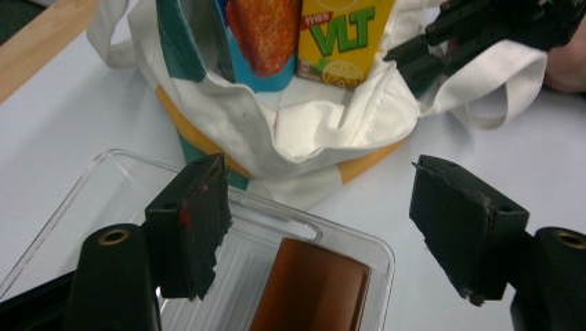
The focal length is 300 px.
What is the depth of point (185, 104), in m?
0.18
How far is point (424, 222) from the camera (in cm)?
9.4
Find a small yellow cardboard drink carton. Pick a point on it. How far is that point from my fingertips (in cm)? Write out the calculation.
Where the fingertips would meet: pixel (318, 185), depth ≈ 11.4 cm
Small yellow cardboard drink carton: pixel (343, 24), depth ≈ 22.3 cm
Forward = object depth - fingertip depth = 22.3 - 11.4 = 10.9 cm
Right of the fingertips ≈ 2.8 cm
Down from the fingertips ≈ -11.4 cm
Total distance = sqrt(forward^2 + right^2 + down^2) = sqrt(10.9^2 + 2.8^2 + (-11.4)^2) = 16.0 cm
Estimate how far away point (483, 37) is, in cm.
22.8
